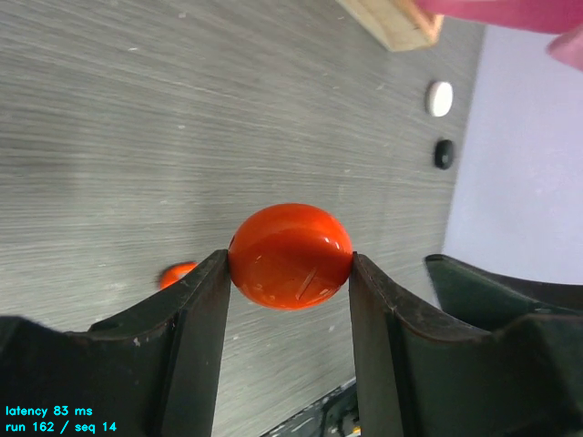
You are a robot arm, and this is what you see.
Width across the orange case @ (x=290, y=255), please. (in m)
0.047
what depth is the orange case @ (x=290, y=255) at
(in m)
0.129
